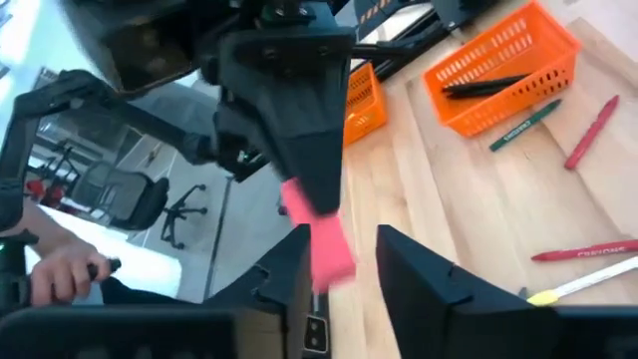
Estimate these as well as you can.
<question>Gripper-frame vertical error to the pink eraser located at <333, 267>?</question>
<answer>The gripper should go 1.0 inches down.</answer>
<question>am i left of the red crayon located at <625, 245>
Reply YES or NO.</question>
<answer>YES</answer>
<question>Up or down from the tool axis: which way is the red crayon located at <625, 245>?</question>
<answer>Shift down.</answer>
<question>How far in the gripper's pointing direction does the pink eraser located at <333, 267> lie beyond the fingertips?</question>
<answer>0.7 inches.</answer>
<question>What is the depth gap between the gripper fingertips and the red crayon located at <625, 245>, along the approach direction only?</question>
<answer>About 5.4 inches along the axis.</answer>
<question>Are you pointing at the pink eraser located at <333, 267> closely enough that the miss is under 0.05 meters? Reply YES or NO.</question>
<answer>YES</answer>
